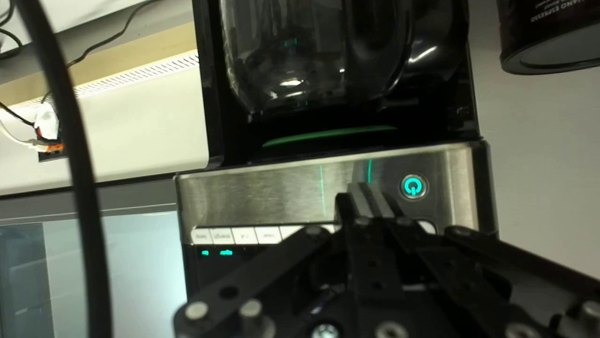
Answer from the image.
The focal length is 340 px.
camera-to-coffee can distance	24.3 centimetres
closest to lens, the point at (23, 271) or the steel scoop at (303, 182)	not in this picture
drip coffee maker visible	yes
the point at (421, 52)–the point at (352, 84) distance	4.9 centimetres
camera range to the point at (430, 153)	16.3 centimetres
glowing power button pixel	(413, 187)
